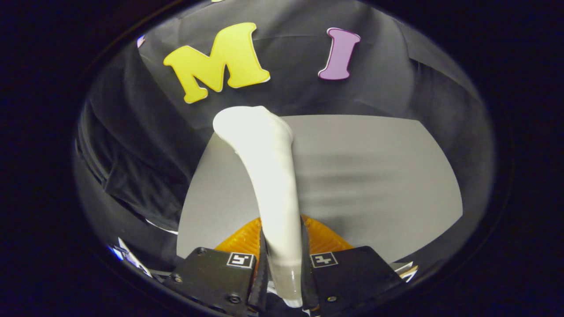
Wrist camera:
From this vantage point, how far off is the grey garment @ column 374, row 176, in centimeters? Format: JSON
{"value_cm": 18.3}
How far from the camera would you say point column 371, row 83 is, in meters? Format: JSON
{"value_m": 0.455}
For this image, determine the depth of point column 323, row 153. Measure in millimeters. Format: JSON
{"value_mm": 218}
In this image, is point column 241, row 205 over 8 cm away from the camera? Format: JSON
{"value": true}
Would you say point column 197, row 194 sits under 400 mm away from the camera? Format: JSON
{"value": true}
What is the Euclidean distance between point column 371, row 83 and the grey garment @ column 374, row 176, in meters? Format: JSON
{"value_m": 0.567}
